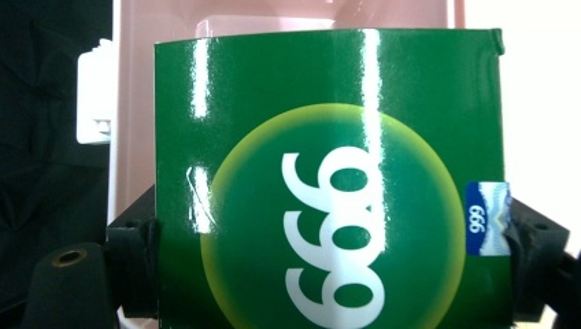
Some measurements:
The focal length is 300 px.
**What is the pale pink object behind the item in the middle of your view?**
A plastic bin or container

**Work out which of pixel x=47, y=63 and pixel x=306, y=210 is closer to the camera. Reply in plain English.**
Of the two, pixel x=47, y=63 and pixel x=306, y=210, the one nearest the camera is pixel x=306, y=210.

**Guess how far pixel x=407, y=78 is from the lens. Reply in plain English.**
In this image, the depth of pixel x=407, y=78 is roughly 65 mm.

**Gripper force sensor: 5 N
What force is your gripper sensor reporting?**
5 N

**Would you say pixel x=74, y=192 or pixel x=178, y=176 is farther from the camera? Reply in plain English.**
Between pixel x=74, y=192 and pixel x=178, y=176, the greater distance from the camera belongs to pixel x=74, y=192.

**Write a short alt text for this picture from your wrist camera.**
A glossy box held between dark gripper fingers above a pale pink plastic container.

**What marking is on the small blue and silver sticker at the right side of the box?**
The number 999 (or 666), turned sideways

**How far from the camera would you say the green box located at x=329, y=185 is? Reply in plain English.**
By my estimate, the green box located at x=329, y=185 is 65 mm from the camera.

